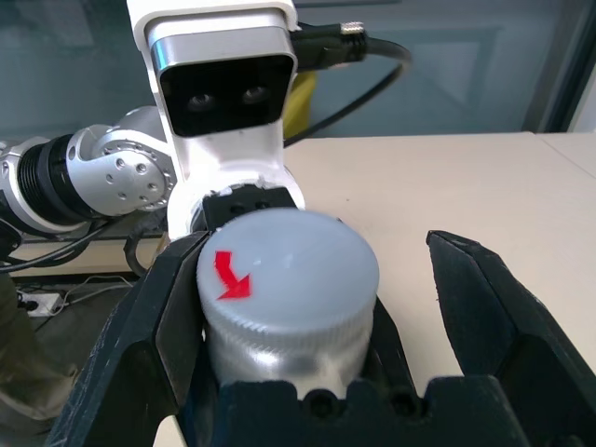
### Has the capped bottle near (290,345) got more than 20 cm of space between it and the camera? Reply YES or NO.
NO

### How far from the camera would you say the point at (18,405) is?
The depth is 90.3 cm.

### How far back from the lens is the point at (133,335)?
It's 7.5 cm away.

